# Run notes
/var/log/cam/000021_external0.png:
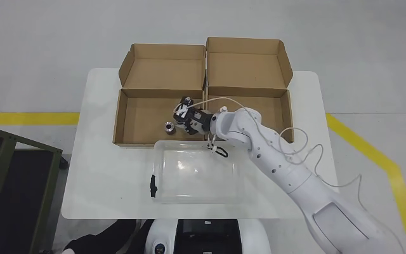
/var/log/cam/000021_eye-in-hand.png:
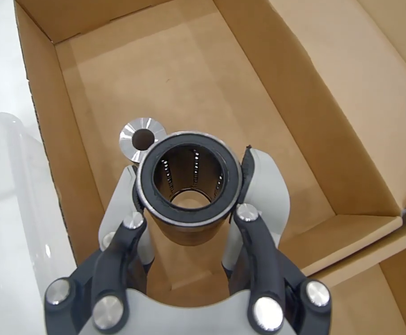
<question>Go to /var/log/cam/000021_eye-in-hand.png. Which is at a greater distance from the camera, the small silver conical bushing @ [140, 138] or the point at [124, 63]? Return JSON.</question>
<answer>{"answer": "point at [124, 63]"}</answer>
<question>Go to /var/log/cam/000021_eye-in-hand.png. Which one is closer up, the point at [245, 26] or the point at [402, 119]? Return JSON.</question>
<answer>{"answer": "point at [402, 119]"}</answer>
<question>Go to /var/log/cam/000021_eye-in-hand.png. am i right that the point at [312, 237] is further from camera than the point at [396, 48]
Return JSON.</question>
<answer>{"answer": false}</answer>
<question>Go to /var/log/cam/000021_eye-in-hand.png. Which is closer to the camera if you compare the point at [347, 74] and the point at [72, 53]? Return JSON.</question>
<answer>{"answer": "point at [347, 74]"}</answer>
